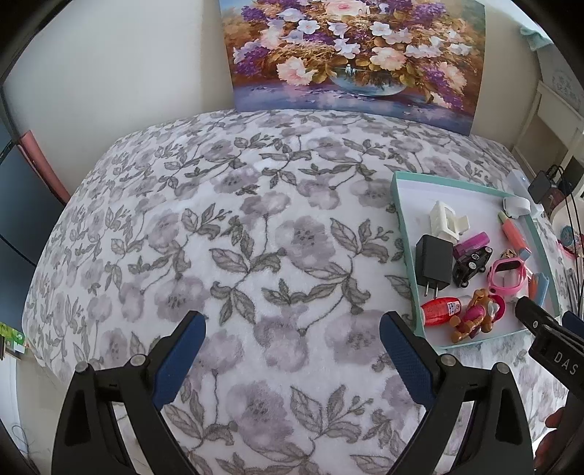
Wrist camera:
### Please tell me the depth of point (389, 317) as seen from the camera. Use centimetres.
10.1

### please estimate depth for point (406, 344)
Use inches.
3.2

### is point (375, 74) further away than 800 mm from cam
no

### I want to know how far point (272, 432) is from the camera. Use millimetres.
163

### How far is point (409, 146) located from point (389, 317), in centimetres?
38.6

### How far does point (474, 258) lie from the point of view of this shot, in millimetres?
197

